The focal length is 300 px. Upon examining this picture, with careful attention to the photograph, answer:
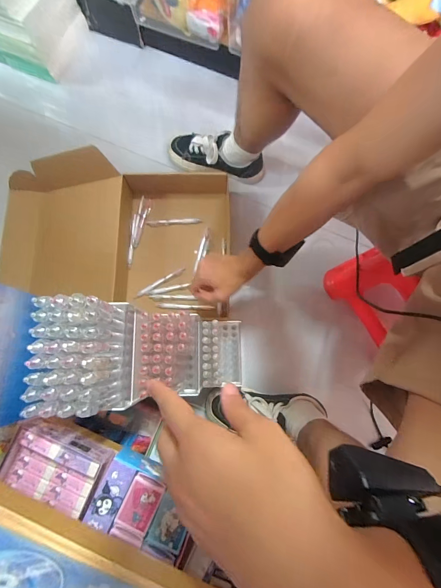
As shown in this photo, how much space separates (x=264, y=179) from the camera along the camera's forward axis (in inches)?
31.73

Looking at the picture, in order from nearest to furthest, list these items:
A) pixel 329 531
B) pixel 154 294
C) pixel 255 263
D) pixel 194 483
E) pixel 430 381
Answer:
1. pixel 329 531
2. pixel 194 483
3. pixel 430 381
4. pixel 255 263
5. pixel 154 294

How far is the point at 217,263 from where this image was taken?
0.547 metres

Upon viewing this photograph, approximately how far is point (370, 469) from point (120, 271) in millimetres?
797

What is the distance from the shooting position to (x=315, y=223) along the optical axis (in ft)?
1.380

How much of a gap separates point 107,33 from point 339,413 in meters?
1.201

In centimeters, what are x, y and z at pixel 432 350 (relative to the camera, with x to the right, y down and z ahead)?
(26.6, 7.0, 37.6)

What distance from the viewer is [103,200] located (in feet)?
2.549

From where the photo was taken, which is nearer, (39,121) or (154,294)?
(154,294)

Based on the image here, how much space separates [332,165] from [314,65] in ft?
0.345

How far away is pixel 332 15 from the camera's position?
0.297 metres

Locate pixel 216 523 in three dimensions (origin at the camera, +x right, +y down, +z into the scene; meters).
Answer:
(-0.002, 0.119, 0.155)

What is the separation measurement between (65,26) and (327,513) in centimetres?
113.8

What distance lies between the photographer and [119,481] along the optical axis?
1.103ft

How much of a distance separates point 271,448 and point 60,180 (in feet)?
2.657

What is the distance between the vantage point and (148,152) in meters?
0.826

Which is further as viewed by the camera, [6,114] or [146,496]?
[6,114]

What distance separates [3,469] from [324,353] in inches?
25.89

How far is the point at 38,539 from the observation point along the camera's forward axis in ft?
0.692

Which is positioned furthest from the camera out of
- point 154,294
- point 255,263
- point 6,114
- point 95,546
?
point 6,114

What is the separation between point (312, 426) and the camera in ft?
1.664

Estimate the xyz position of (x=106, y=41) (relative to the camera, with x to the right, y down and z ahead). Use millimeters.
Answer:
(-329, -727, 864)

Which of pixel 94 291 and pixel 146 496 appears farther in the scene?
pixel 94 291
